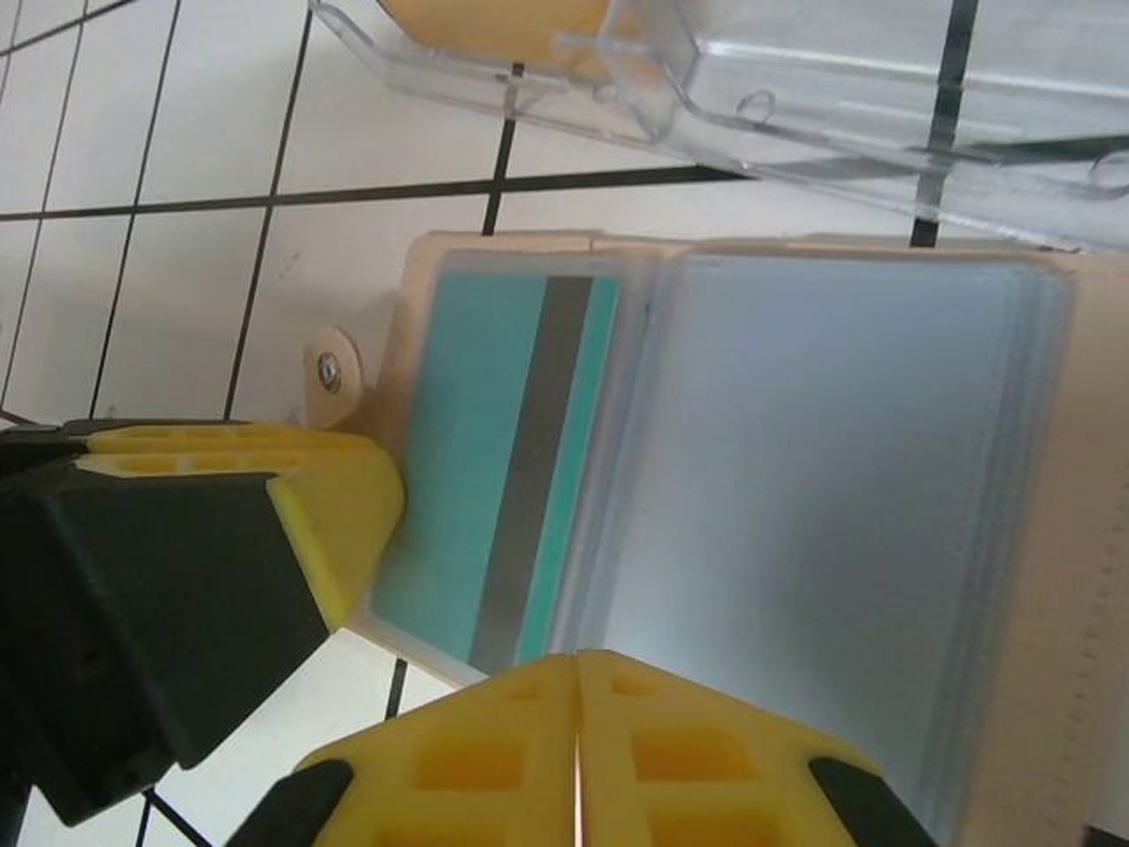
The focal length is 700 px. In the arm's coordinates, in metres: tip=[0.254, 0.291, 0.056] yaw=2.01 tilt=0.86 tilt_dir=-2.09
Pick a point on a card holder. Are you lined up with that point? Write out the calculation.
Card holder: at (829, 512)
Going straight down, the gripper lands at: (702, 657)
Error right in the image ≈ 0.024 m
Error up in the image ≈ 0.025 m
Image right, in the arm's axes = (cos(yaw), sin(yaw)) = (cos(2.01), sin(2.01)) = (-0.425, 0.905)
Image up, in the arm's axes = (-sin(yaw), cos(yaw)) = (-0.905, -0.425)
Move = error right * image right + error up * image up = 0.024 * (-0.425, 0.905) + 0.025 * (-0.905, -0.425) = (-0.033, 0.011) m
Goal = tip + move = (0.254, 0.291) + (-0.033, 0.011) = (0.221, 0.302) m
Distance to move = sqrt((-0.033)^2 + 0.011^2) = 0.035 m
Lined up (within 0.02 m)? 0.035 >= 0.02, so no
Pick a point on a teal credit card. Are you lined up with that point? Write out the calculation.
Teal credit card: at (468, 479)
Going straight down, the gripper lands at: (702, 657)
Error right in the image ≈ -0.056 m
Error up in the image ≈ 0.038 m
Image right, in the arm's axes = (cos(yaw), sin(yaw)) = (cos(2.01), sin(2.01)) = (-0.425, 0.905)
Image up, in the arm's axes = (-sin(yaw), cos(yaw)) = (-0.905, -0.425)
Move = error right * image right + error up * image up = -0.056 * (-0.425, 0.905) + 0.038 * (-0.905, -0.425) = (-0.011, -0.067) m
Goal = tip + move = (0.254, 0.291) + (-0.011, -0.067) = (0.243, 0.224) m
Distance to move = sqrt((-0.011)^2 + (-0.067)^2) = 0.068 m
Lined up (within 0.02 m)? 0.068 >= 0.02, so no
